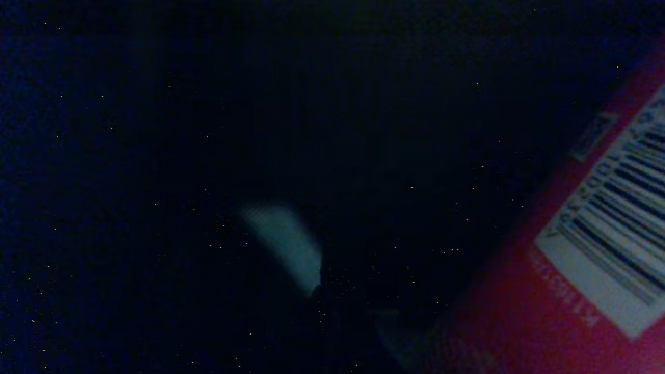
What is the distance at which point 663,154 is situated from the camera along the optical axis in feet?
0.225
